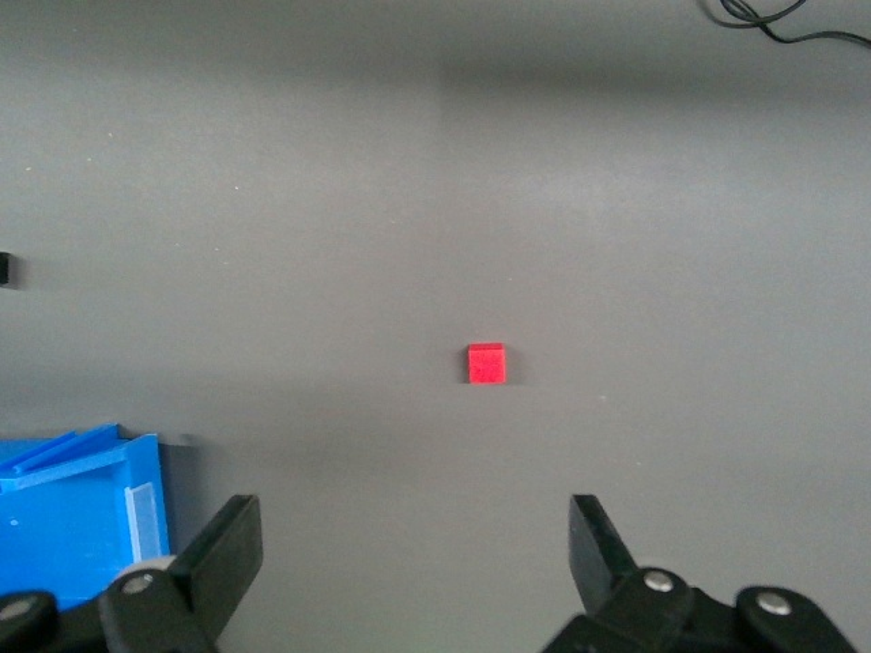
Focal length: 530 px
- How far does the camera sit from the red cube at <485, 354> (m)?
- The red cube at <485, 354> sits about 0.560 m away.
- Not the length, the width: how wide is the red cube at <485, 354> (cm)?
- It measures about 3.9 cm.
